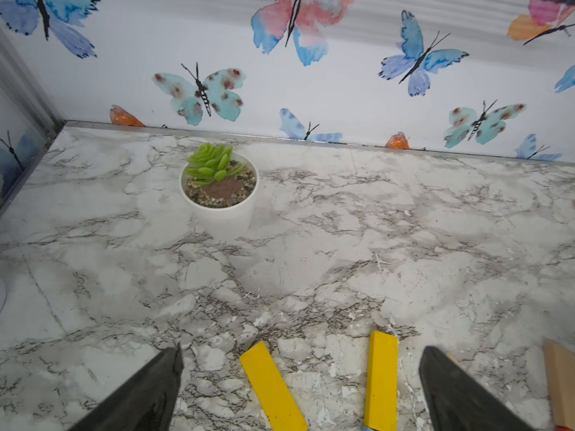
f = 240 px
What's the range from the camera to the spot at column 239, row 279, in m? Approximately 0.32 m.
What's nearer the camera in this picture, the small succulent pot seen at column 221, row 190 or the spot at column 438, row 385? Should be the spot at column 438, row 385.
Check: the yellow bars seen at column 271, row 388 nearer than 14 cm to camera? No
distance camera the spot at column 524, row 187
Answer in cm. Roughly 48 cm.
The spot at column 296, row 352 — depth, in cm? The camera is 28 cm from the spot at column 296, row 352.
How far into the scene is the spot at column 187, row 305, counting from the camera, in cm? The depth is 29 cm.
